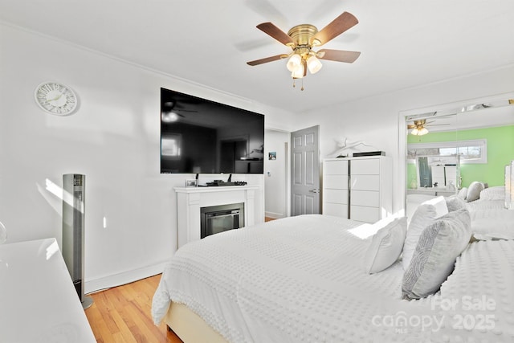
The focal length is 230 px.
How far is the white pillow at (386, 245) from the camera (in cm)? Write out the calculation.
Edge pixels: (397, 217), (375, 273)
True size ~ 32.5 cm
Size in the image = sqrt((397 - 375)**2 + (273 - 217)**2) = 60 px
Distance = focal length * true size / size in the image = 230 * 32.5 / 60 = 124.6 cm
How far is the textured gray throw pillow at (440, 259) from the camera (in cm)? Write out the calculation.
Edge pixels: (462, 209), (409, 299)
True size ~ 40.9 cm
Size in the image = sqrt((462 - 409)**2 + (299 - 209)**2) = 104 px
Distance = focal length * true size / size in the image = 230 * 40.9 / 104 = 90.5 cm
